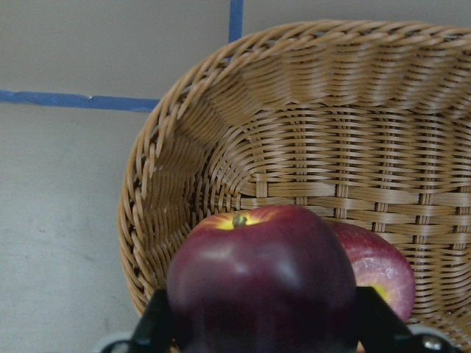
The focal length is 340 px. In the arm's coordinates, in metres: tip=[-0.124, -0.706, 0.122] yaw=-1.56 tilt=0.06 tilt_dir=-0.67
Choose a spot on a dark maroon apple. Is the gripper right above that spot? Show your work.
Dark maroon apple: pixel (261, 287)
Spot straight below the gripper: (262, 301)
Offset right in the image ≈ -0.003 m
Offset up in the image ≈ 0.018 m
Image right, in the arm's axes = (cos(yaw), sin(yaw)) = (cos(-1.56), sin(-1.56)) = (0.011, -1.000)
Image up, in the arm's axes = (-sin(yaw), cos(yaw)) = (1.000, 0.011)
Move = offset right * image right + offset up * image up = -0.003 * (0.011, -1.000) + 0.018 * (1.000, 0.011) = (0.018, 0.003) m
Target = tip + move = (-0.124, -0.706) + (0.018, 0.003) = (-0.106, -0.703) m
Length of the move = sqrt(0.018^2 + 0.003^2) = 0.018 m
Lined up (within 0.02 m)? 0.018 < 0.02, so yes
